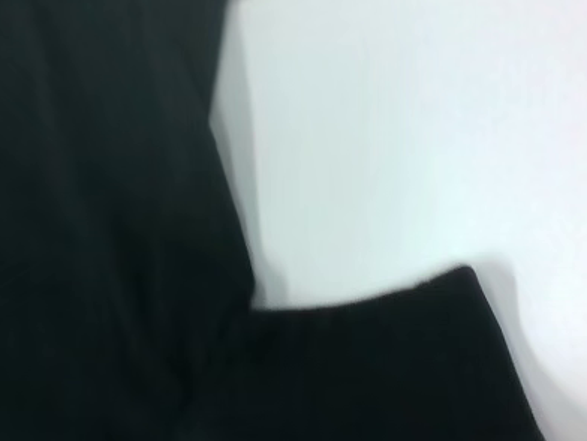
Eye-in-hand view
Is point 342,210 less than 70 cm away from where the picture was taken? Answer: Yes.
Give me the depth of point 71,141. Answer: 38.1 cm.
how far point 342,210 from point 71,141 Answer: 13.4 cm.
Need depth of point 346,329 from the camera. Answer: 29.7 cm.
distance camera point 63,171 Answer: 37.5 cm.
